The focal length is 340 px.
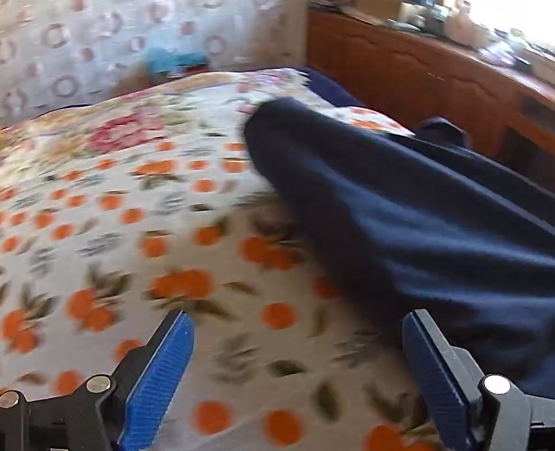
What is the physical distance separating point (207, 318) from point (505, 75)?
1348mm

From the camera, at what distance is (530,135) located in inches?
38.64

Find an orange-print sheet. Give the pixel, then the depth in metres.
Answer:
(206,257), 0.246 metres

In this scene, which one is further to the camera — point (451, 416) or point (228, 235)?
point (228, 235)

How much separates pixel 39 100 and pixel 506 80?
2286 millimetres

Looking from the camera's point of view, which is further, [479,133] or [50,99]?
[50,99]

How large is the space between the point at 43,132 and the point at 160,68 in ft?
2.914

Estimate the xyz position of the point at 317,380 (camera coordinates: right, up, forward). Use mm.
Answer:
(22, -87, 178)

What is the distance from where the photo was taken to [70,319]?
0.642 ft

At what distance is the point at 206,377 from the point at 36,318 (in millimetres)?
132

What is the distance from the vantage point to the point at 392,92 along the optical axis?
5.123 feet

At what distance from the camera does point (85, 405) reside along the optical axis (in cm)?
6.3

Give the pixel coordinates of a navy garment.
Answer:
[445, 234]

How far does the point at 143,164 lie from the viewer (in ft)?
1.113

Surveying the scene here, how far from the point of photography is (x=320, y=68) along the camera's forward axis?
6.630ft

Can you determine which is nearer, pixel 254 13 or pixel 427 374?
pixel 427 374

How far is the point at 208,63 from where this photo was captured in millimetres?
1761

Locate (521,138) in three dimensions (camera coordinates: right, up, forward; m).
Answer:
(0.943, 0.347, 1.057)

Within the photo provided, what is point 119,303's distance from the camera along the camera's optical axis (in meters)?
0.210

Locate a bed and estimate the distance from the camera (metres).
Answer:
(28, 168), 0.798 metres
